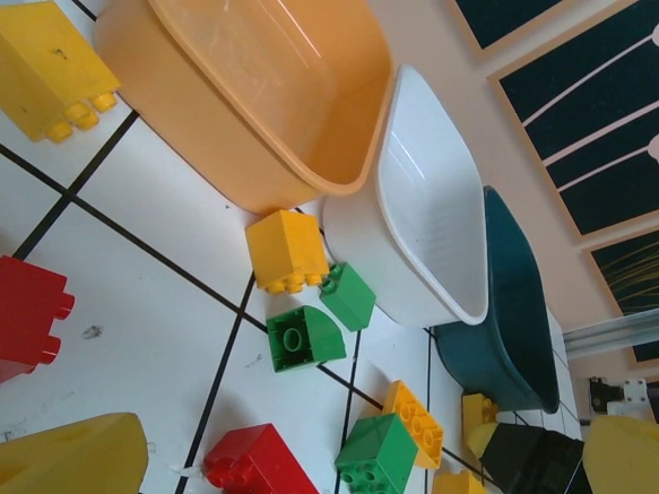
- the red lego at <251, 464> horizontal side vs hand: left
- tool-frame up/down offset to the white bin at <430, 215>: down by 9 centimetres
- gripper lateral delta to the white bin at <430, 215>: right by 8 centimetres
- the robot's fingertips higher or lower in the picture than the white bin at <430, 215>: lower
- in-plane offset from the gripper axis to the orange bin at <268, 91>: left by 7 centimetres, then up by 5 centimetres
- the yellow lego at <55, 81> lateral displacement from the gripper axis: left by 12 centimetres
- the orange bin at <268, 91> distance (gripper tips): 30 centimetres
